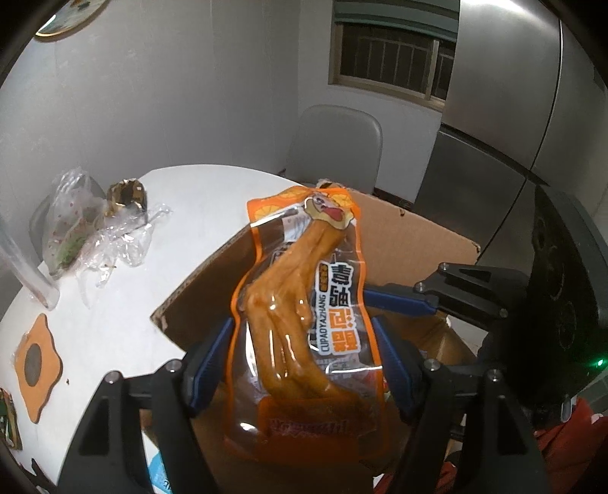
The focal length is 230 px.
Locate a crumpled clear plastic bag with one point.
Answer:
(76, 220)

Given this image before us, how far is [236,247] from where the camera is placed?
0.136 metres

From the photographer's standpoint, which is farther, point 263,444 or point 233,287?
point 233,287

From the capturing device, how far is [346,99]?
1.432 m

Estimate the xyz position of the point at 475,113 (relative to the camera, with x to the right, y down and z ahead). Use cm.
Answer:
(63.3, -52.8, 54.7)

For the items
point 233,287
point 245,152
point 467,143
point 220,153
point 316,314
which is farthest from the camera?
point 245,152

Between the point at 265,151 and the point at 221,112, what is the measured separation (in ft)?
1.829

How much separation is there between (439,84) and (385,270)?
1721 millimetres

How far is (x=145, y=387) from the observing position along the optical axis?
0.062m

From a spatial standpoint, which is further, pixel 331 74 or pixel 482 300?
pixel 331 74

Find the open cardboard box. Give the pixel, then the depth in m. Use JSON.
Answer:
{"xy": [410, 243], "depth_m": 0.179}

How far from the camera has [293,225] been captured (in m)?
0.143

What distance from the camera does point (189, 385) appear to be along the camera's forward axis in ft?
0.217

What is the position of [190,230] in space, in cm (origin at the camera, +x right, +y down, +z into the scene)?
(-21.4, -5.0, 40.5)

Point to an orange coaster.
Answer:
[36,365]

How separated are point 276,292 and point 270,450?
3.09 inches

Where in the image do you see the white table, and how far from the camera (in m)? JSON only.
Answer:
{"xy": [114, 323], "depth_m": 0.268}

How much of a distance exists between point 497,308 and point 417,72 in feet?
5.820

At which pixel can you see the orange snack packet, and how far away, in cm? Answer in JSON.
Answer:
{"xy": [304, 304], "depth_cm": 11.4}

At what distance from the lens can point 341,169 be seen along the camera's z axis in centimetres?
94.9

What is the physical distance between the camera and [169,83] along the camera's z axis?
73.8 centimetres

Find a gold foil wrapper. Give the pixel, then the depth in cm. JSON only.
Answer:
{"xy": [127, 196], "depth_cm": 40.0}

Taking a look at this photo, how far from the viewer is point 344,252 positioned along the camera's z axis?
14.4 centimetres
